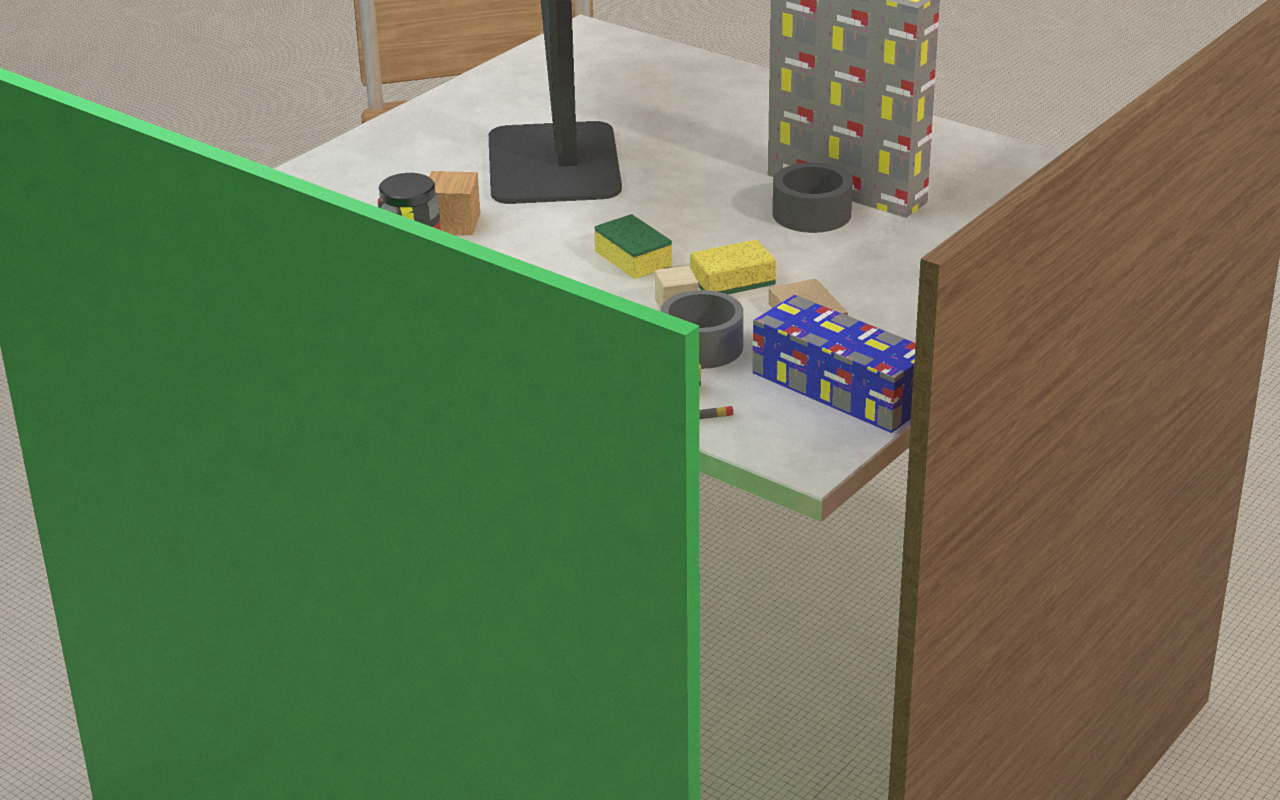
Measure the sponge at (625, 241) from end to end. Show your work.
Real size ≈ 10.0 cm
Edge pixels: (600, 224), (665, 268)
Size in the image = √((665 − 600)² + (268 − 224)²) = 78 px
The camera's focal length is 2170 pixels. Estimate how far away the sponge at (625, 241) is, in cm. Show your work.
Distance = focal length × real size ÷ size in the image = 2170 × 10.0 ÷ 78 = 278.2 cm
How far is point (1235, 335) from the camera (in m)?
2.715
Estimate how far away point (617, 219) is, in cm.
265.8
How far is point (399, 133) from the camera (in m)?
2.960
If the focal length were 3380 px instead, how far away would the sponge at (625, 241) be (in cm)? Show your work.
Distance = focal length × real size ÷ size in the image = 3380 × 10.0 ÷ 78 = 433.3 cm
